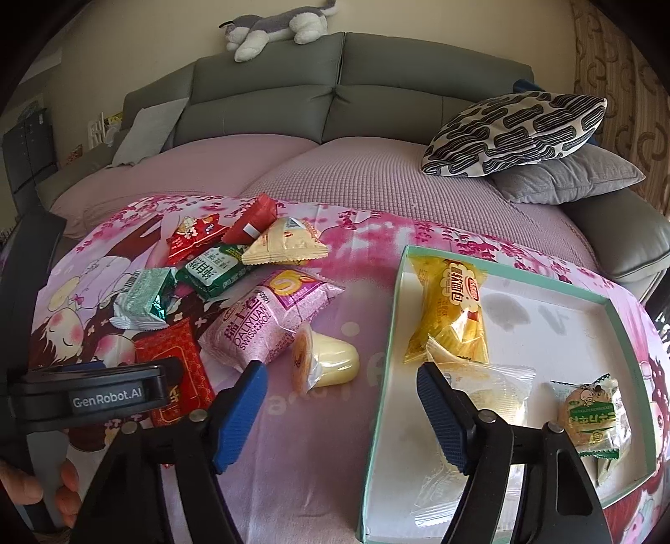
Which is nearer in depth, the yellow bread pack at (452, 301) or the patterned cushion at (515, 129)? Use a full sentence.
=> Of the patterned cushion at (515, 129) and the yellow bread pack at (452, 301), the one nearer the lens is the yellow bread pack.
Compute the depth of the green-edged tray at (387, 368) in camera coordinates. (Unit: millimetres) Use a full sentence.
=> In camera coordinates, the green-edged tray at (387, 368) has a depth of 144 mm.
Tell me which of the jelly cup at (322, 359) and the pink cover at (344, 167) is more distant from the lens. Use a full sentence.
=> As for the jelly cup at (322, 359) and the pink cover at (344, 167), the farther away is the pink cover.
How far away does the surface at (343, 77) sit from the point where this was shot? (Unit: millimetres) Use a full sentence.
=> The surface at (343, 77) has a depth from the camera of 736 mm.
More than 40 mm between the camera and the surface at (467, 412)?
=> yep
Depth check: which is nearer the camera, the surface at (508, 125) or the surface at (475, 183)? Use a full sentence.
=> Between the surface at (508, 125) and the surface at (475, 183), the one closer to the camera is the surface at (508, 125).
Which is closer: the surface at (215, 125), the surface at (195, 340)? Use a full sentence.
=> Checking the surface at (215, 125) against the surface at (195, 340), the one with less depth is the surface at (195, 340).
